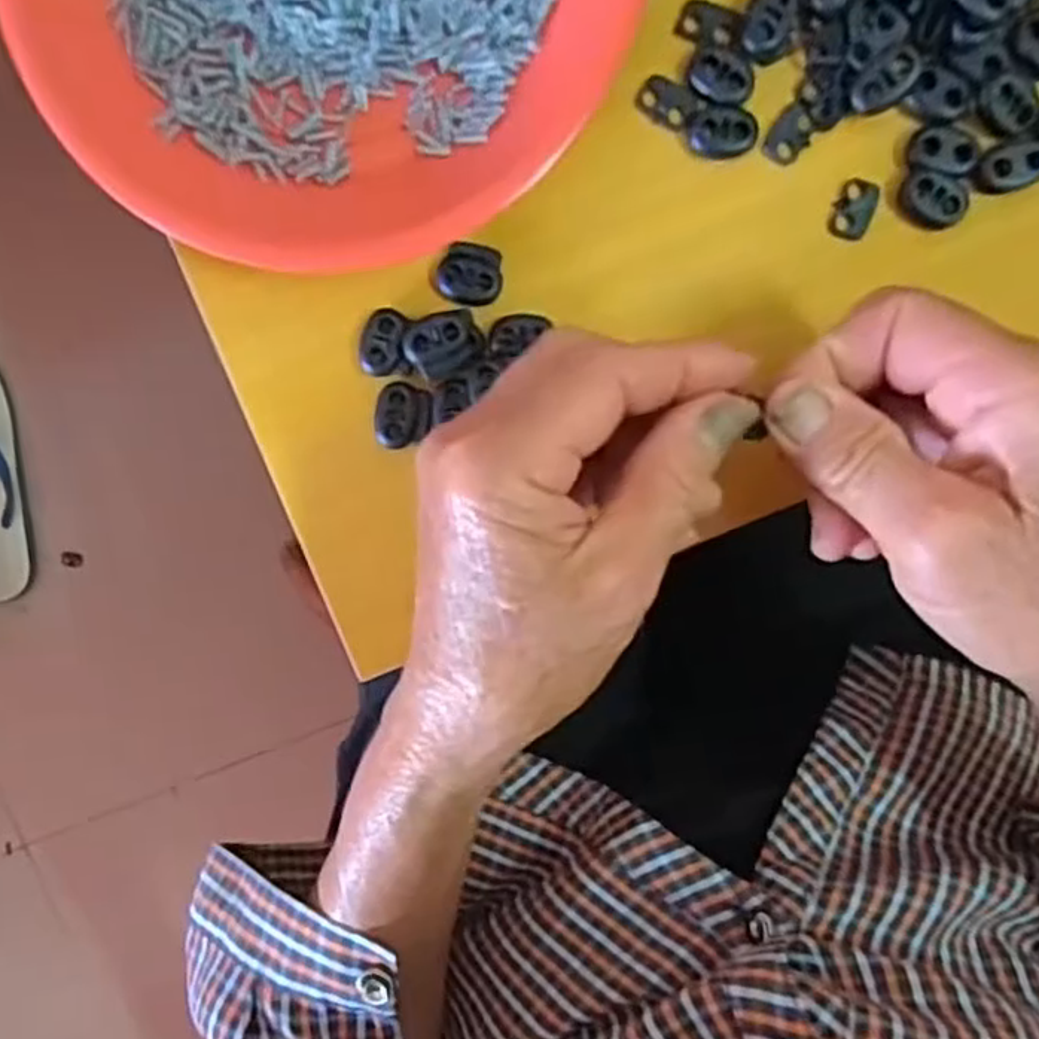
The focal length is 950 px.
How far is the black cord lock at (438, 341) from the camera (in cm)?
31.3
